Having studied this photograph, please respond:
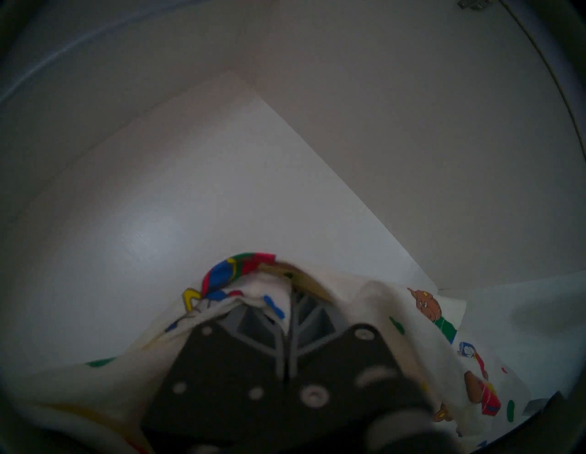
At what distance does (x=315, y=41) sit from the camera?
39.9 cm

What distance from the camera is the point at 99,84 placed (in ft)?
0.879

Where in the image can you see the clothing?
(364, 303)

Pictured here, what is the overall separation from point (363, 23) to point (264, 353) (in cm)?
49.2

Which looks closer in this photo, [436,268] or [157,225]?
[157,225]

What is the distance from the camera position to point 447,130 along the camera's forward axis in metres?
0.382

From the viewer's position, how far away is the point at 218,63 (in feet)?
1.637

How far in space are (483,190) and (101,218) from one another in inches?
29.50

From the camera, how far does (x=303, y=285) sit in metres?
0.109

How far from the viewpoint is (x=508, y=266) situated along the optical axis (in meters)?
0.484

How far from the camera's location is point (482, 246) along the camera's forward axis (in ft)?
1.641

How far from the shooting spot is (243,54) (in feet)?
1.661

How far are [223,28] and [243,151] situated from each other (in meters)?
0.266

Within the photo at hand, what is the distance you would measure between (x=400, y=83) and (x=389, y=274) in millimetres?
480

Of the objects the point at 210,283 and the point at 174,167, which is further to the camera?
the point at 174,167

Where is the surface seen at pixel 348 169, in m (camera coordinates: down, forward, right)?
(-0.145, 0.589, 0.159)

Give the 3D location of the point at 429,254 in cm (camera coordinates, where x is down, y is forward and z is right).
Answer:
(8.9, 62.8, 41.7)

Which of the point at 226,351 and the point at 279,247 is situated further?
the point at 279,247
